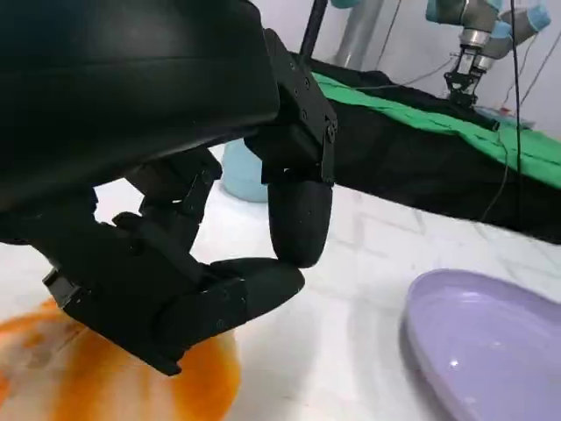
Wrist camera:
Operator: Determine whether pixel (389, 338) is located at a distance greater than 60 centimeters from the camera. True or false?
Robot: False.
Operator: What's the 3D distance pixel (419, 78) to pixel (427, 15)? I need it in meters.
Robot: 0.903
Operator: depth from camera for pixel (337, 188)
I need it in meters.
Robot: 0.510
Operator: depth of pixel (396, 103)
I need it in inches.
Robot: 34.1
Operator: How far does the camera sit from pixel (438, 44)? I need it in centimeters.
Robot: 179.5
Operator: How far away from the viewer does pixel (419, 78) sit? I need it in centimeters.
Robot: 186.4
